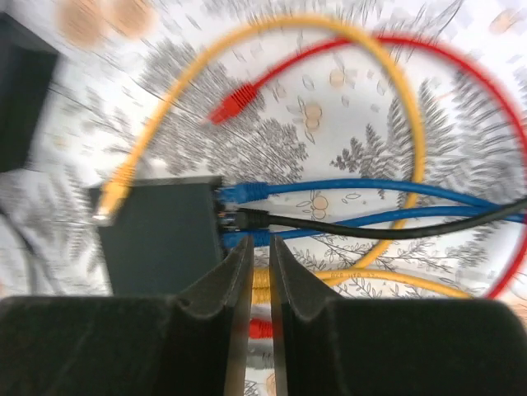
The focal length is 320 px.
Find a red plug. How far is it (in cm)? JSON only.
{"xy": [233, 105], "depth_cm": 21.0}
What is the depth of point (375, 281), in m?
0.225
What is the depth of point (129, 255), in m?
0.240
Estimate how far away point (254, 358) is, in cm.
26.9
